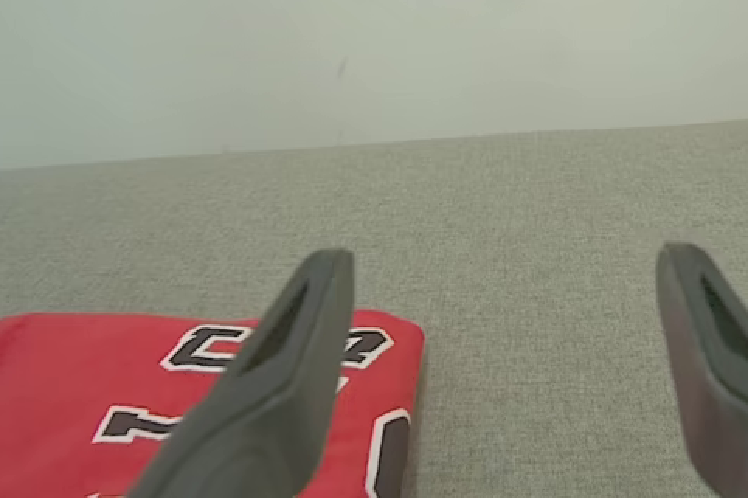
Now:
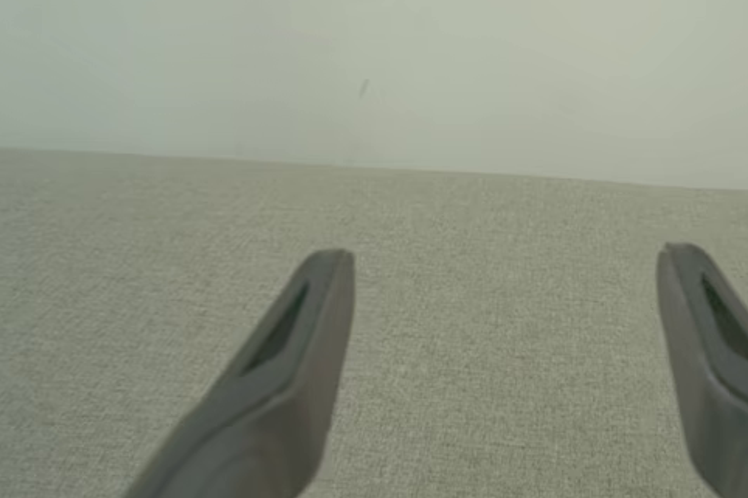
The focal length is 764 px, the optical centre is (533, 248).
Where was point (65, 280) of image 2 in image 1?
[58, 281]
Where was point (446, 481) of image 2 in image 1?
[472, 425]
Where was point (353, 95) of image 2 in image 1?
[332, 81]
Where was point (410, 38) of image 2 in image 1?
[382, 14]
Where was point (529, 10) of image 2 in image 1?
out of view
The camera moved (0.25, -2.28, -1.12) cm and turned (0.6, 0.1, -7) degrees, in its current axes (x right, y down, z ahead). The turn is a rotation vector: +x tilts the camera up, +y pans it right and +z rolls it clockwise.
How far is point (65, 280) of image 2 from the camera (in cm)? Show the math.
Match in image 1: (58, 281)
Lens distortion: small
Without the rotation = (58, 281) rotated by (-0.6, -0.1, 7) degrees = (55, 231)
Shift in y = 231 - 280 = -49 px
Pixels from centre = 231 - 248 = -17 px
Depth = (focal length * move down - pixels from centre * move ahead) / shift = (764 * (-2.28) - (-17) * (-1.12)) / (-49) = (-1741.92 - 19.04) / (-49) = -1760.96 / (-49) = 35.9 cm
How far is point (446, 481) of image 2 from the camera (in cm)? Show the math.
Match in image 1: (472, 425)
Lens distortion: small
Without the rotation = (472, 425) rotated by (-0.6, -0.1, 7) degrees = (449, 425)
Shift in y = 425 - 481 = -56 px
Pixels from centre = 425 - 248 = 177 px
Depth = (focal length * move down - pixels from centre * move ahead) / shift = (764 * (-2.28) - 177 * (-1.12)) / (-56) = (-1741.92 - (-198.24)) / (-56) = -1543.68 / (-56) = 27.6 cm
